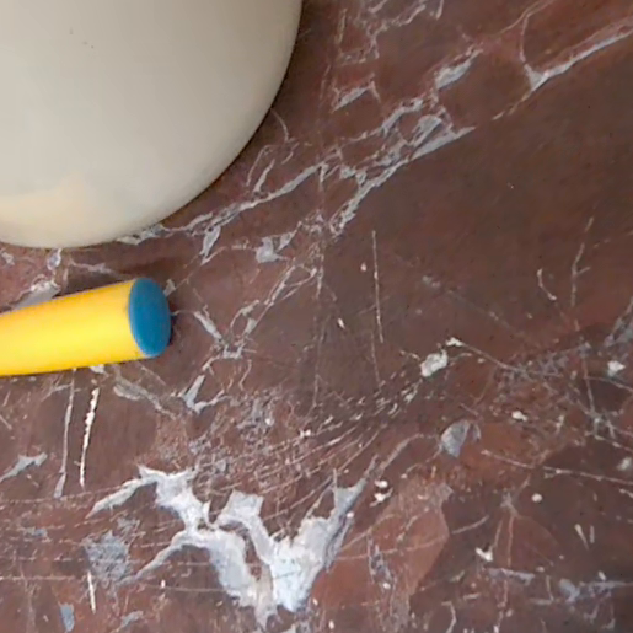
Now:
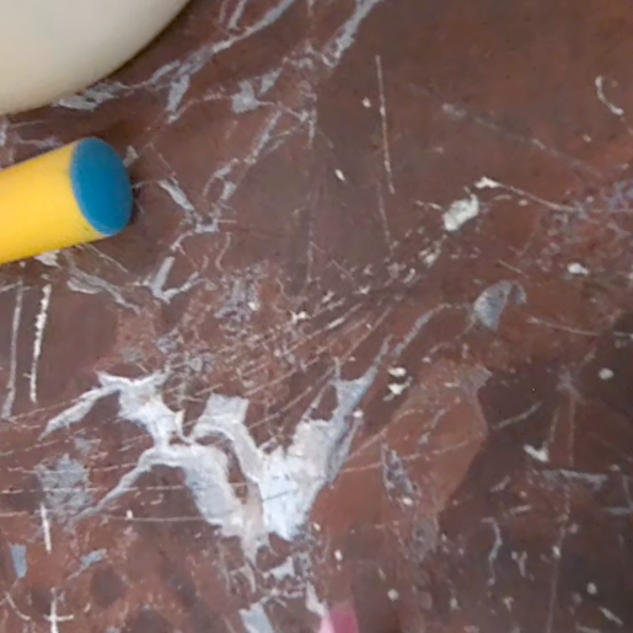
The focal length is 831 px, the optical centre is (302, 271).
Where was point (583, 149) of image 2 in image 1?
[526, 323]
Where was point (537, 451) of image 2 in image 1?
[485, 553]
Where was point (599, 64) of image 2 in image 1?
[540, 259]
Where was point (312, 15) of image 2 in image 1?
[322, 190]
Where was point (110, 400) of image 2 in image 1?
[148, 489]
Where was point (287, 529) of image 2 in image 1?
[291, 602]
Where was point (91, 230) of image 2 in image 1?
[139, 352]
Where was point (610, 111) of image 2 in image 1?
[547, 296]
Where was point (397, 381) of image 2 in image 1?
[381, 491]
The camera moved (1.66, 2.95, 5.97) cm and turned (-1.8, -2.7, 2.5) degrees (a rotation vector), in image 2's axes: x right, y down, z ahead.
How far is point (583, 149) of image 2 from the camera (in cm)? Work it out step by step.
Same point in image 1: (526, 323)
Lens distortion: small, but non-square pixels can throw off triangulation
Estimated depth ≈ 18.7 cm
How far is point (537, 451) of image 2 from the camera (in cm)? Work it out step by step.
Same point in image 1: (485, 553)
Lens distortion: small, but non-square pixels can throw off triangulation
Estimated depth ≈ 17.7 cm
